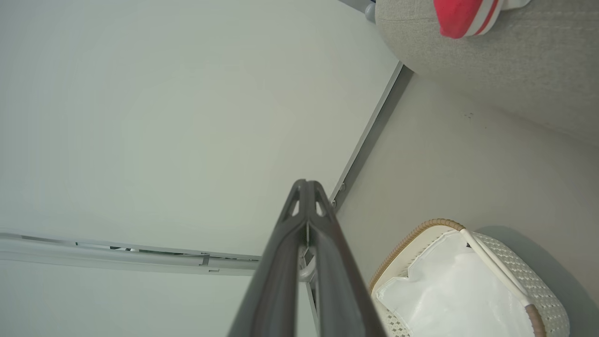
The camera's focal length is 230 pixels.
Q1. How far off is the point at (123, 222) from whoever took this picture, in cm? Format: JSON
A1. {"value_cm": 78.5}

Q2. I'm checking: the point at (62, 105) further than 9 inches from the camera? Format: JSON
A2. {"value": true}

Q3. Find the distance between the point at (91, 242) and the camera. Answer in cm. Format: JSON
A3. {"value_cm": 80.4}

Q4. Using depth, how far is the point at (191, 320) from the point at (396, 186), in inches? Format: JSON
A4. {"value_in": 28.9}

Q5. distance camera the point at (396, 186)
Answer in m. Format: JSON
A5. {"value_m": 0.687}

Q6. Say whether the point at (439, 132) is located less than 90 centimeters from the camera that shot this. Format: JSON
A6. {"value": true}

